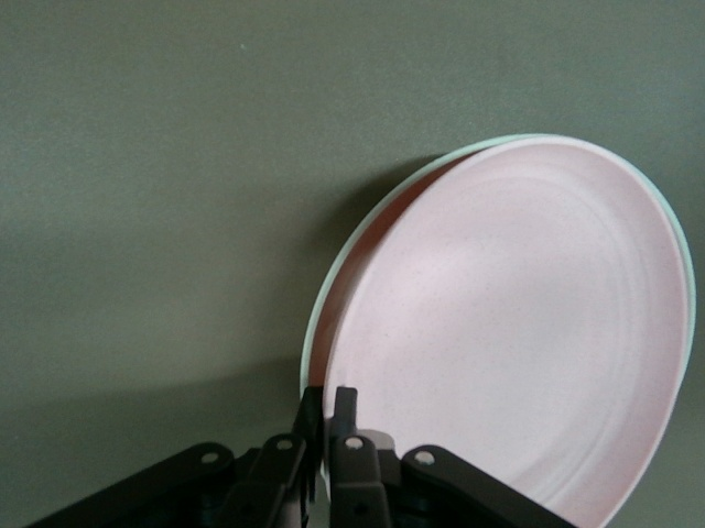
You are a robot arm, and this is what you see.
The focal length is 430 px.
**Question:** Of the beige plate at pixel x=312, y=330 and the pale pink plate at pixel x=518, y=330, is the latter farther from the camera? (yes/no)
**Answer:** Yes.

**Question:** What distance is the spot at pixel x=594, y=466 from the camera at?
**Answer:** Approx. 207 mm.

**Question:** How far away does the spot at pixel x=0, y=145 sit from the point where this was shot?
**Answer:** Approx. 151 mm.

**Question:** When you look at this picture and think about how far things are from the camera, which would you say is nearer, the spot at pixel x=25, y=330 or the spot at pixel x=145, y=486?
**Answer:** The spot at pixel x=145, y=486.

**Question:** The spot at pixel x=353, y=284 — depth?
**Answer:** Approx. 151 mm.

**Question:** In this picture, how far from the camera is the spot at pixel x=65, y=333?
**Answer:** Approx. 166 mm.

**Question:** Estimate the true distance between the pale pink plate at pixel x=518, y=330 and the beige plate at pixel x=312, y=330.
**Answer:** Approx. 95 mm.

